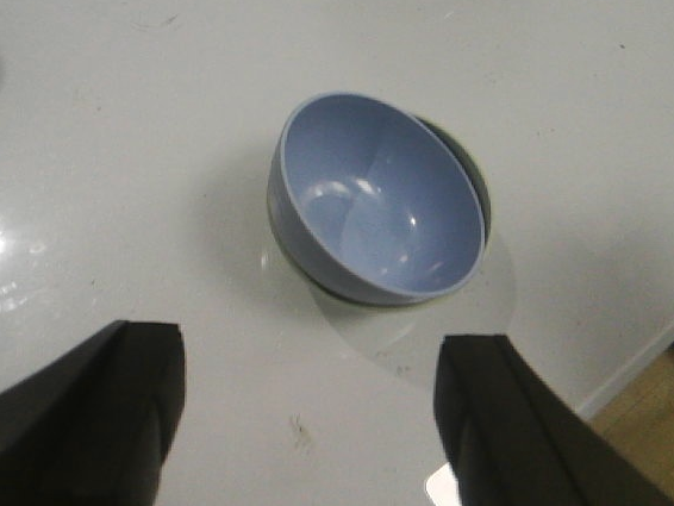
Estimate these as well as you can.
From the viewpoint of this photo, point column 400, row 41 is 45.4cm away.
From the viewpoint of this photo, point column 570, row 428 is 8.7cm away.
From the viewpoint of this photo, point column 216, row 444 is 33.3cm away.
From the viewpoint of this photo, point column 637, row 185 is 43.8cm away.
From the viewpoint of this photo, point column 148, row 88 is 40.8cm away.
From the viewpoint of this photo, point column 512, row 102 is 44.8cm away.
